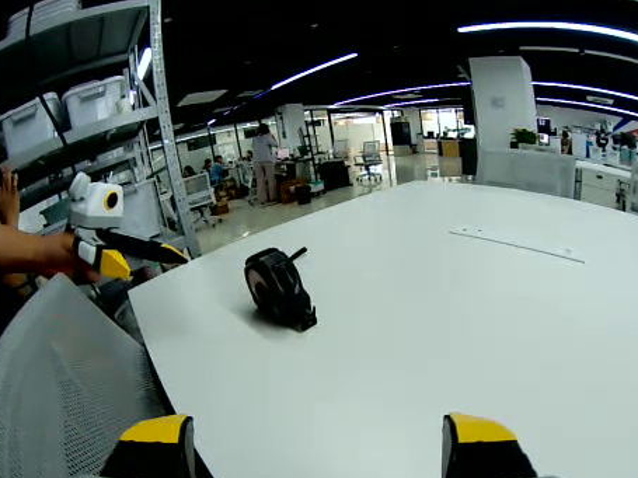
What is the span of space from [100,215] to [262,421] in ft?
1.102

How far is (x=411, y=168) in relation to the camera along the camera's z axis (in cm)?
514.1

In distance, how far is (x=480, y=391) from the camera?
202 millimetres

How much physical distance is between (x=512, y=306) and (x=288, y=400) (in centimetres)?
28.7

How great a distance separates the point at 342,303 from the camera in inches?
15.11

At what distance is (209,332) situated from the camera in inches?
14.28

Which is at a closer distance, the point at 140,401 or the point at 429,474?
the point at 429,474

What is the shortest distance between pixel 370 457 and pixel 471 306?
0.232 m

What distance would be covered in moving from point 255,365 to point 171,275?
41.8cm

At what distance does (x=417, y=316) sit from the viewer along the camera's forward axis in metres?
0.329

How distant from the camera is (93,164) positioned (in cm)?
166.8

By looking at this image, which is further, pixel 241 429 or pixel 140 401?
pixel 140 401

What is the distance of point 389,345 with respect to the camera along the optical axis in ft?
0.945

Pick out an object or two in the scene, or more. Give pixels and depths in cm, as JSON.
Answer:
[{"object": "tape measure", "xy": [279, 285], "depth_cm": 34.1}]

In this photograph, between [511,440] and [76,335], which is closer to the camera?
[511,440]

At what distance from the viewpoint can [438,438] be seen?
171 millimetres

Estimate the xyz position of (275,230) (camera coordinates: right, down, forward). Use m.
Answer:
(-0.116, -0.023, 0.785)

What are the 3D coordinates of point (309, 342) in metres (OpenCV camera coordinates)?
(-0.011, 0.115, 0.315)
